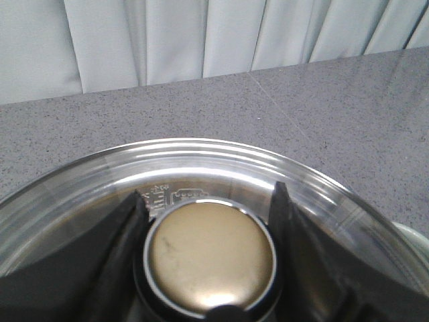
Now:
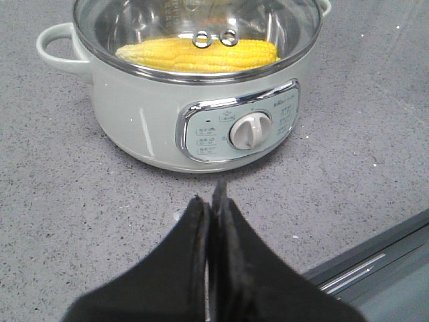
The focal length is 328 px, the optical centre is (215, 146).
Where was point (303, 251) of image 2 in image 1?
out of view
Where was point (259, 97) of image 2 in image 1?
out of view
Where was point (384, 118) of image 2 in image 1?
out of view
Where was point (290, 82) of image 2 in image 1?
out of view
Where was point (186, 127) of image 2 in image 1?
out of view
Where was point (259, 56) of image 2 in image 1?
out of view
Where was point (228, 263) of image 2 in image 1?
on the gripper
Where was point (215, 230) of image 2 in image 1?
on the gripper
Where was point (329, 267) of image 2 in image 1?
out of view
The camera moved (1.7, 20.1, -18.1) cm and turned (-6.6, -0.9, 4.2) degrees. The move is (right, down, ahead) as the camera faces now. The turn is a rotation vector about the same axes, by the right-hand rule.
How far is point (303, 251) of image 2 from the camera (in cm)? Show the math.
In image 1: out of view, so can't triangulate
Depth ≈ 30.5 cm
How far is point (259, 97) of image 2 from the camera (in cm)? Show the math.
In image 1: out of view, so can't triangulate
Depth ≈ 26.9 cm
